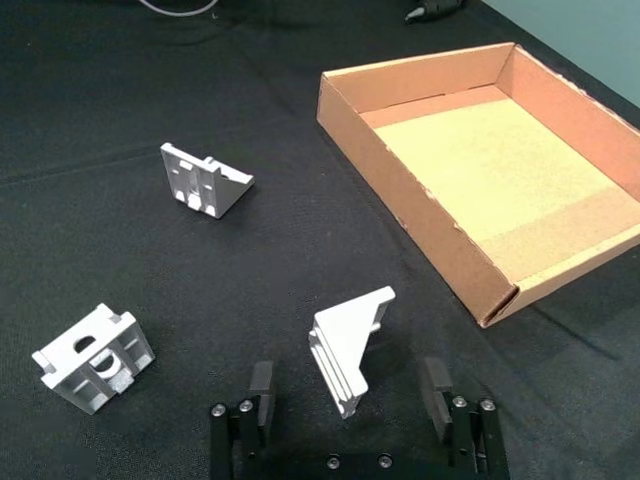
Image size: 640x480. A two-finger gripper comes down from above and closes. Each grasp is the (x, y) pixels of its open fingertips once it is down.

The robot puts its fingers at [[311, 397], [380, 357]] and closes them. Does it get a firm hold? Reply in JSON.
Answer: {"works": true}

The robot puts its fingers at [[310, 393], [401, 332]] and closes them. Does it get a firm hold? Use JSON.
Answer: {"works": true}

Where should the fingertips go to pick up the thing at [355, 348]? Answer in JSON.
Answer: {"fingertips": [[301, 373], [382, 353]]}

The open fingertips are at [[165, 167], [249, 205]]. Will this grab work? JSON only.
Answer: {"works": true}

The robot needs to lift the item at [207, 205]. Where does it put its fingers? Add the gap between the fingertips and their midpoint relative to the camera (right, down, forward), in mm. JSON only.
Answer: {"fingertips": [[135, 181], [268, 207]], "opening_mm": 81, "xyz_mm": [-70, -28, 236]}

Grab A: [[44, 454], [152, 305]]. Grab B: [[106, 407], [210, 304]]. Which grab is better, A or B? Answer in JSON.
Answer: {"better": "A", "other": "finger_hits_object"}

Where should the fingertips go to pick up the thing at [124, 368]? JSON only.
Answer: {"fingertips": [[62, 423], [161, 335]]}

